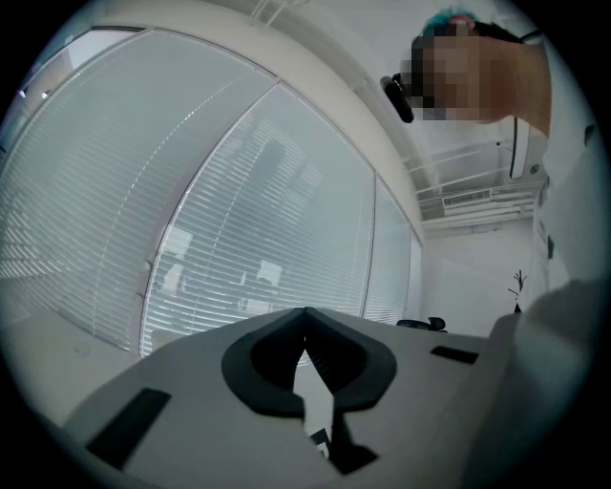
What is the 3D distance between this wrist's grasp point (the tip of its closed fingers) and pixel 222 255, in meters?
0.434

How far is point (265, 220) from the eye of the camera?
547 mm

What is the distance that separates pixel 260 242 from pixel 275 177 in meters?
0.294

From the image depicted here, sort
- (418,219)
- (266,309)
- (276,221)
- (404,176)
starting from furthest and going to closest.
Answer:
(418,219), (404,176), (276,221), (266,309)

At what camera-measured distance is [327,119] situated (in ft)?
2.897

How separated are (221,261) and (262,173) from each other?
0.383 m

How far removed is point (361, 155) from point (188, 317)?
1559mm

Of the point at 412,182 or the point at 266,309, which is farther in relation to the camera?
the point at 412,182

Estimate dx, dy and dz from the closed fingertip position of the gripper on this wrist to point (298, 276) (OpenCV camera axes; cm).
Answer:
(-4.1, 9.0, 50.7)

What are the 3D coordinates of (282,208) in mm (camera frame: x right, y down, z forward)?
(-102, -149, 598)

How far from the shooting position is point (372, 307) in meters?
0.979

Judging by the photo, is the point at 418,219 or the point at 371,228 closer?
the point at 371,228

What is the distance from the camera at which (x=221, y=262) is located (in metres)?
0.431

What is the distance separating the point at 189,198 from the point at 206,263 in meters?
0.219

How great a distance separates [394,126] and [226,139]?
2524 mm

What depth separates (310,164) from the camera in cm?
72.8

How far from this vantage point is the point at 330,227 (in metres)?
0.775

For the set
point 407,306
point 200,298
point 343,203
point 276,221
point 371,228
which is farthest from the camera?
point 407,306

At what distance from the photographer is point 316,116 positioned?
0.818 meters

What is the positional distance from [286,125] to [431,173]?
294.5 centimetres

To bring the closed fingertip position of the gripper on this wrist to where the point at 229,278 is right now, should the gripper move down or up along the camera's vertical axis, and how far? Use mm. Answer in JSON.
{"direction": "down", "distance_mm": 64}

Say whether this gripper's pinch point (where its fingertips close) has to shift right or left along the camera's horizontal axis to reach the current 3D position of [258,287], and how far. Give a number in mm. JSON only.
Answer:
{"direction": "left", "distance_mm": 183}

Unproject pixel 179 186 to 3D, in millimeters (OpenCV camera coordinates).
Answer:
(-408, -183, 356)

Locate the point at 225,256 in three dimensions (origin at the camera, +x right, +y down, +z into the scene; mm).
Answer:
(-268, 43, 444)

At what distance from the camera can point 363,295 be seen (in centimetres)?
92.5

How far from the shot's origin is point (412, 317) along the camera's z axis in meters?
1.867

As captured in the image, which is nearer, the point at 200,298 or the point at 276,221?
the point at 200,298
